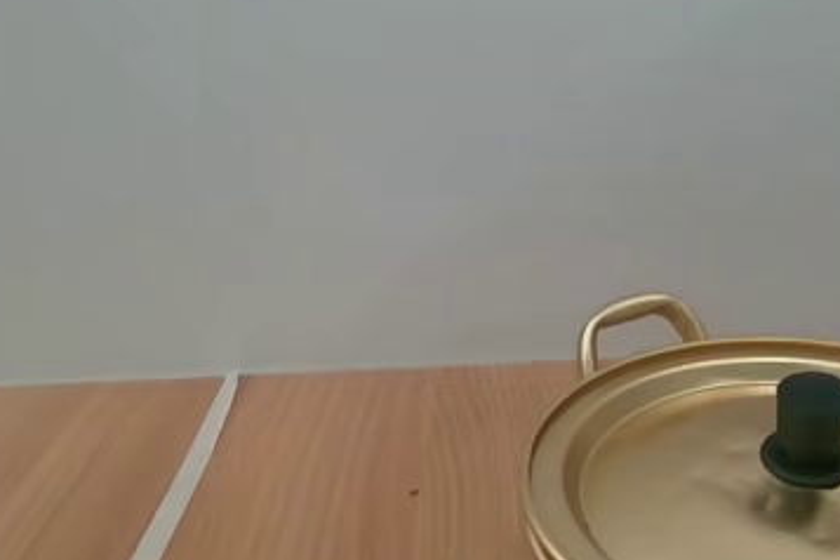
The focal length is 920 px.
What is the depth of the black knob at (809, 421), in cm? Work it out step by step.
Physical size ≈ 3.3 cm
Edge pixels: (807, 488), (811, 373)
Apparent size = √((811 - 807)² + (488 - 373)²) = 115 px
Depth = focal length × physical size / apparent size = 920 × 3.3 / 115 = 26.4 cm
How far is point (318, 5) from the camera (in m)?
0.405
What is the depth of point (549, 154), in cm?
44.4
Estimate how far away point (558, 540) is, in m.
0.248
